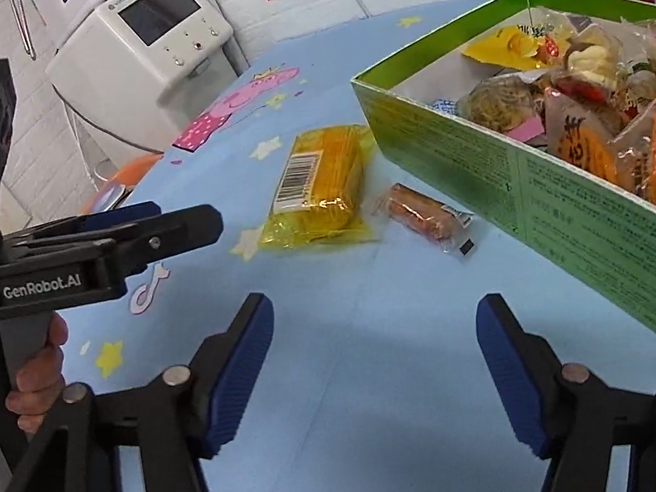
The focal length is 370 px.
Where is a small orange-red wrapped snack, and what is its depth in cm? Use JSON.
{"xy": [422, 215], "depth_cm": 20.8}
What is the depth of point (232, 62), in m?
0.765
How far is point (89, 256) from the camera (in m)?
0.098
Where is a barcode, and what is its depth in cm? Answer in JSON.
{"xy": [297, 182], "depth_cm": 23.3}
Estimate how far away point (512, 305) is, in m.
0.169
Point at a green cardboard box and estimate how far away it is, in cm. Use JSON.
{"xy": [632, 236], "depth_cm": 11.4}
